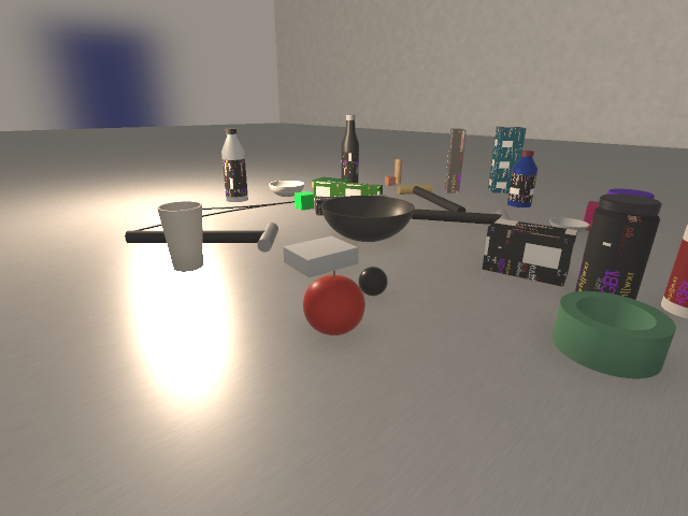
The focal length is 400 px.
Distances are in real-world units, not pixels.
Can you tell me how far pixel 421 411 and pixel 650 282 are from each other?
1.687 ft

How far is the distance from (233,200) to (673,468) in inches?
41.46

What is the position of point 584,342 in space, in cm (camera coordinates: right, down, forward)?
(25.8, 9.0, 42.8)

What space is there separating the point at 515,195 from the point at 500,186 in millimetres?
186

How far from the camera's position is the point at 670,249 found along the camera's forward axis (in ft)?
2.587

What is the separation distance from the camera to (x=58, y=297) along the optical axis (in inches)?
22.70

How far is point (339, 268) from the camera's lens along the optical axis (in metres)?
0.682

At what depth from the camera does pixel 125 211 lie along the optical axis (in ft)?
3.392

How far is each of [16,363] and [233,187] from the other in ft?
2.492

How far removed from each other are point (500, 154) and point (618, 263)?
2.674ft

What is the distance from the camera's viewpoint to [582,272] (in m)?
0.556

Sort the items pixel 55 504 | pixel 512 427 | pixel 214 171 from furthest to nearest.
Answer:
pixel 214 171
pixel 512 427
pixel 55 504

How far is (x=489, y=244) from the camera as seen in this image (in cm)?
66.6

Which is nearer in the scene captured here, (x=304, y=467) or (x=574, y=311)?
(x=304, y=467)

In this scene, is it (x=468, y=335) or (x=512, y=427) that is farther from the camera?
(x=468, y=335)

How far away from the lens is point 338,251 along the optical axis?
677 millimetres

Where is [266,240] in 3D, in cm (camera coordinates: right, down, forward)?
(-14.6, -3.3, 74.9)

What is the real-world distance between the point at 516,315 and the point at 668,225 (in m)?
0.700

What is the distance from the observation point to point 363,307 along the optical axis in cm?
47.5

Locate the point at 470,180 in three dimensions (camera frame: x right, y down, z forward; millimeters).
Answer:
(476, -294, 1505)

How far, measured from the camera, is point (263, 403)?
376 millimetres

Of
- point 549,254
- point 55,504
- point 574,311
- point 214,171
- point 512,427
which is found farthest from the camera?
point 214,171

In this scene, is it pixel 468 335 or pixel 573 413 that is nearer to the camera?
pixel 573 413
